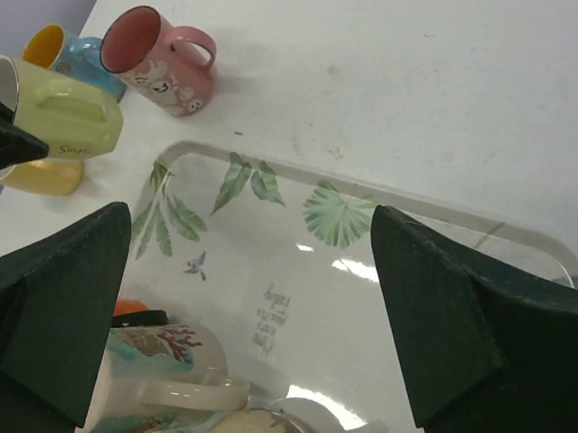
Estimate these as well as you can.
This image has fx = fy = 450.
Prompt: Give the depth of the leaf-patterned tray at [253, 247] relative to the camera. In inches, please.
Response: 18.0 inches

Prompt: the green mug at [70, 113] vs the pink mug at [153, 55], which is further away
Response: the pink mug

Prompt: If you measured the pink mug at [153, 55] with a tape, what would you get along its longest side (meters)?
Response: 0.139 meters

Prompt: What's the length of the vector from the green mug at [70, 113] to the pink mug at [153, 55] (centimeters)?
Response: 13.3 centimeters

